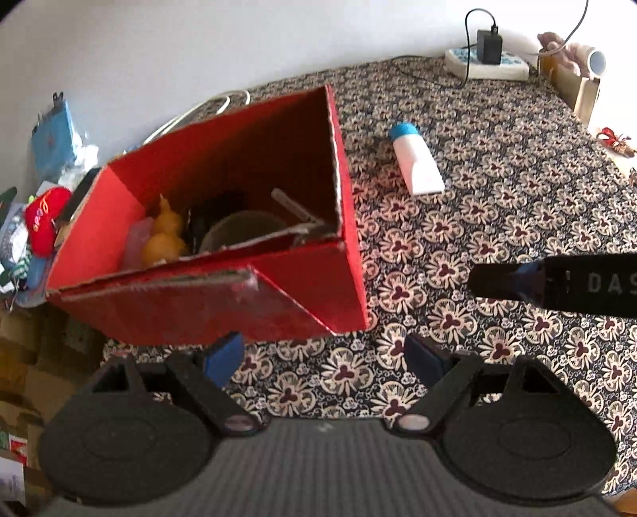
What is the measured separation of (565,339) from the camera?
19.4cm

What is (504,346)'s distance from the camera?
20.8 cm

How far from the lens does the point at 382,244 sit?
286 mm

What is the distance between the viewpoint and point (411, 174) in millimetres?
301

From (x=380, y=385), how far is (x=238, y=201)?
0.254 m

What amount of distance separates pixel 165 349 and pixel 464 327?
29.3 centimetres

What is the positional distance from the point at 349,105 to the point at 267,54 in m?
0.266

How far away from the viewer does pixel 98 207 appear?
0.265 meters

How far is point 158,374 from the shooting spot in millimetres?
80

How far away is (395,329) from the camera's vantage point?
24.0 cm

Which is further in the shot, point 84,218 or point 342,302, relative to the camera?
point 84,218

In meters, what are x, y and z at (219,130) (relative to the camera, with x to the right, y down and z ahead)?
(-0.113, -0.139, 0.271)

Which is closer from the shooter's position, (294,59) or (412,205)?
(412,205)

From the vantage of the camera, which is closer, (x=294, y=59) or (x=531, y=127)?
(x=531, y=127)

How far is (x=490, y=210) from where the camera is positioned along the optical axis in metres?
0.278

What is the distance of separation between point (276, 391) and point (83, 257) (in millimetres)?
249

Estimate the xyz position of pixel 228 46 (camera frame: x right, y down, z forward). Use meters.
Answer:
(-0.216, -0.466, 0.480)
